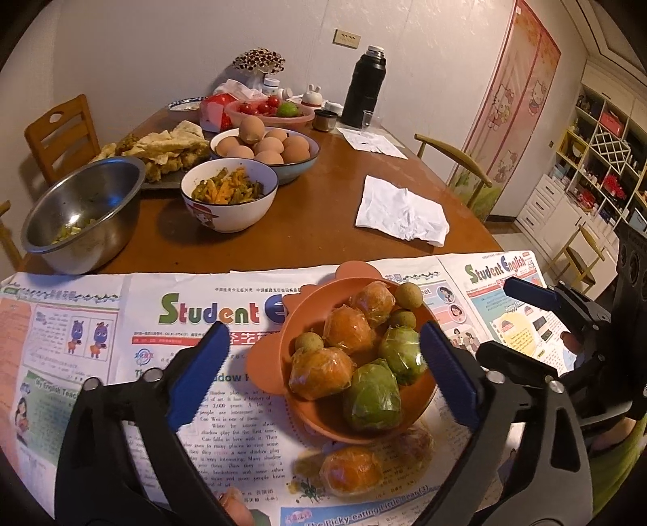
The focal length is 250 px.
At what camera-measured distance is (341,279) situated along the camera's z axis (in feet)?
0.755

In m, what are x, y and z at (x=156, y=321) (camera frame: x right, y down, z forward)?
(-0.146, 0.055, 0.178)

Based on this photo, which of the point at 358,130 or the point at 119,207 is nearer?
the point at 119,207

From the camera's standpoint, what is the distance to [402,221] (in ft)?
1.211

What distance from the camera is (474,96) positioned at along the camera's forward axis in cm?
110.1

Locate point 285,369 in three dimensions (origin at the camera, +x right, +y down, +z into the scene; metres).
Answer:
(-0.027, 0.079, 0.164)

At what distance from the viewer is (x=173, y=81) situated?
684 mm

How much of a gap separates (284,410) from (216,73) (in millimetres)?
1112

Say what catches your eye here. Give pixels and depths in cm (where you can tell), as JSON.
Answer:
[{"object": "steel bowl", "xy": [84, 211]}, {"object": "black thermos", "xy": [366, 87], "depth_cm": 63.9}, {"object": "orange bowl", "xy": [294, 307], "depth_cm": 19.9}, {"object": "crumpled tissue", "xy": [400, 211], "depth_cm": 39.1}]

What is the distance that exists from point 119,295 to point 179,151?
0.264 m

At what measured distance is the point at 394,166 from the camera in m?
0.550

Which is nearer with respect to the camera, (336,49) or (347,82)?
(336,49)

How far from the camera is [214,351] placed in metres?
0.096

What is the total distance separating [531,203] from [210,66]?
3.319 meters

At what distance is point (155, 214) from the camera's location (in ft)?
0.912

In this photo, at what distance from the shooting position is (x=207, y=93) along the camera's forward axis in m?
0.786

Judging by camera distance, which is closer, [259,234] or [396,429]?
[396,429]

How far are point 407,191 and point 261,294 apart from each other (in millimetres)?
349
